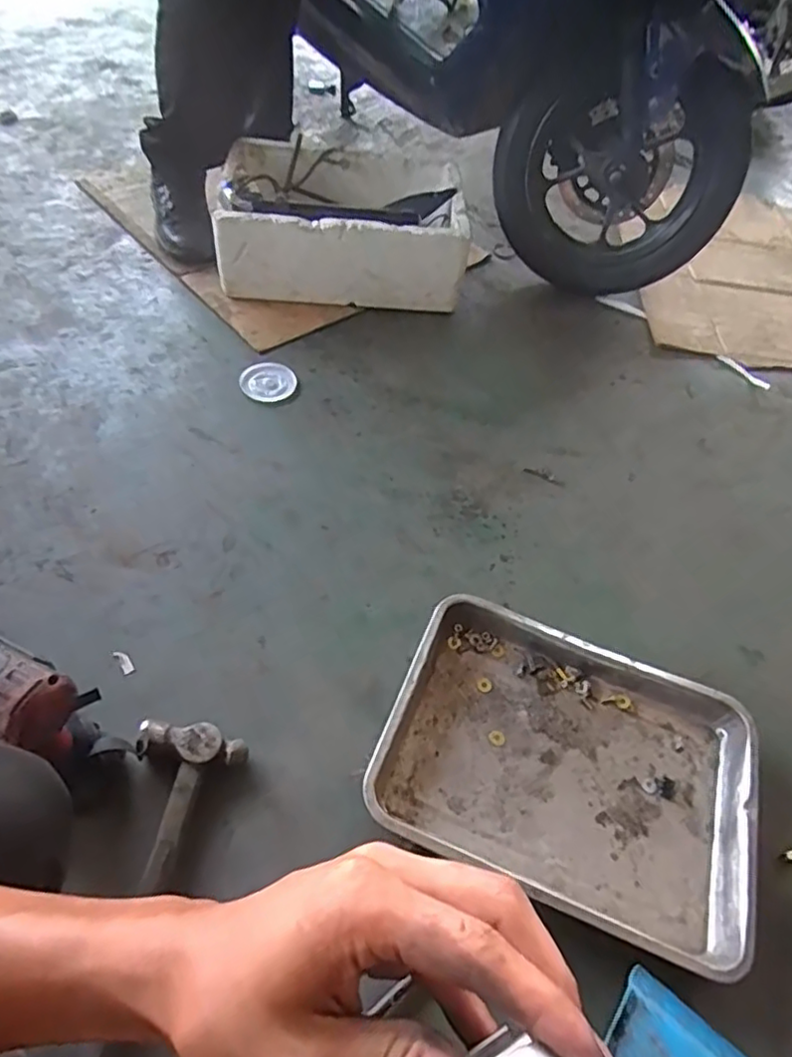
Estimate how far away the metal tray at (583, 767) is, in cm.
68.8
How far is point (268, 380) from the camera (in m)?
1.04
